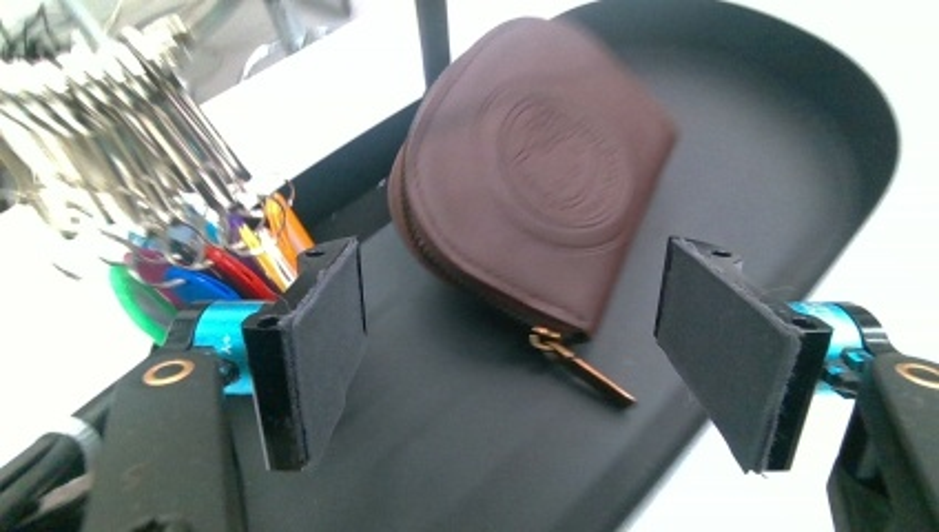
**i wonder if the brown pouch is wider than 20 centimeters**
no

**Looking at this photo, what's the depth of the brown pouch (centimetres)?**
15.5 centimeters

